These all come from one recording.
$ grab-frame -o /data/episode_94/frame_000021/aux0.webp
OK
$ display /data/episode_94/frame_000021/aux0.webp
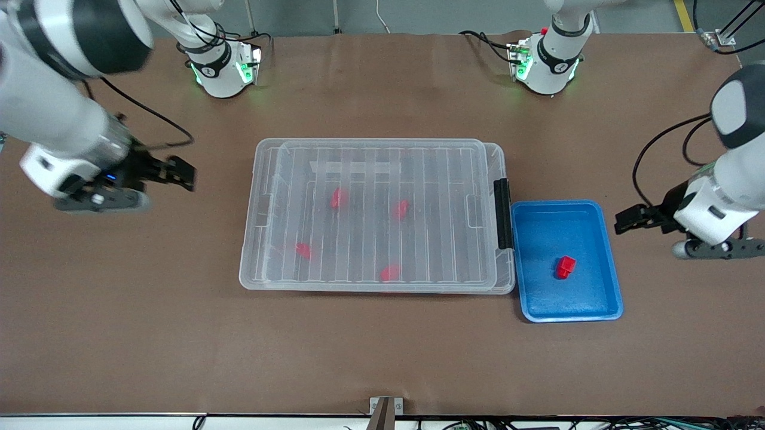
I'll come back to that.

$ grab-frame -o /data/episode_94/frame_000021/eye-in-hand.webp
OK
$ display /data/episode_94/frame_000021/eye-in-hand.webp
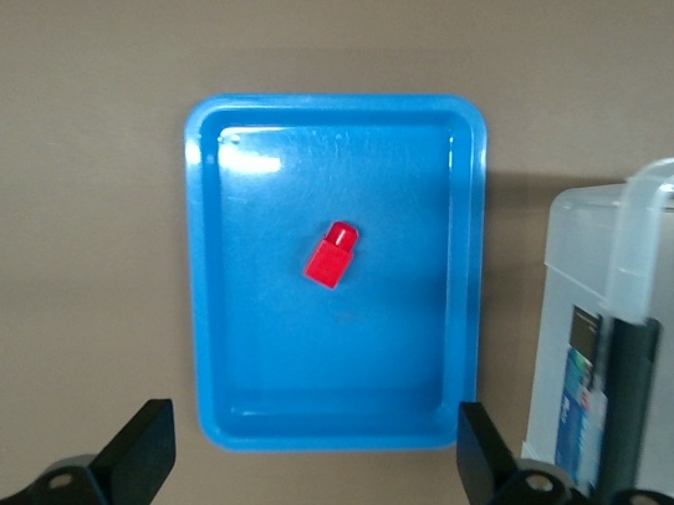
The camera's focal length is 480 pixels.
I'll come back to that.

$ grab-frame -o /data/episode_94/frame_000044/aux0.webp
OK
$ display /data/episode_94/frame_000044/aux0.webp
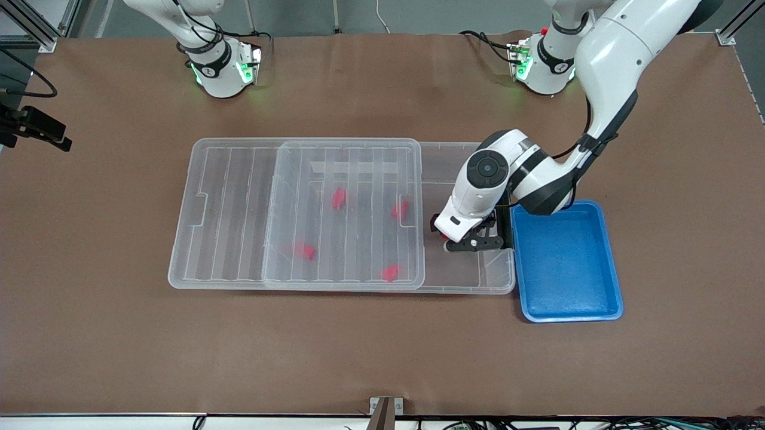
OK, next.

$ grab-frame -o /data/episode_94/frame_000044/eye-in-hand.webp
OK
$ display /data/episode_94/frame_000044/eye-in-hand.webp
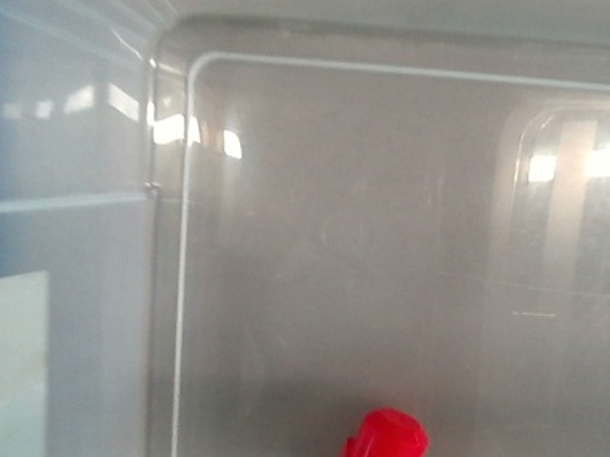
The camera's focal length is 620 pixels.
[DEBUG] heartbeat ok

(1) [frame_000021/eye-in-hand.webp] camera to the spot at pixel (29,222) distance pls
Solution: 45.6 cm
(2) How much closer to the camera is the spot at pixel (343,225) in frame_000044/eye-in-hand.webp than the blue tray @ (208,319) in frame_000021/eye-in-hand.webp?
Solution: 20.0 cm
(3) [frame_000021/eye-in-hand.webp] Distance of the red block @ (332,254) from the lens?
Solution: 43.5 cm
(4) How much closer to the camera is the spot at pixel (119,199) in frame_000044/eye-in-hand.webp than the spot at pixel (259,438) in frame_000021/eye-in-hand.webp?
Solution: 20.5 cm
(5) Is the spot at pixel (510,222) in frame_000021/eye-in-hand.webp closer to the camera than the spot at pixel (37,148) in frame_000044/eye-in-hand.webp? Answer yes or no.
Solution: no
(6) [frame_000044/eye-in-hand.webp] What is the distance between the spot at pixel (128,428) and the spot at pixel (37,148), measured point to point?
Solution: 12.4 cm
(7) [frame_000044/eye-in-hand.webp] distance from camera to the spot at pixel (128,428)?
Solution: 26.9 cm
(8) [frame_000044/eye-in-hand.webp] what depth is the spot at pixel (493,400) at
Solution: 24.9 cm
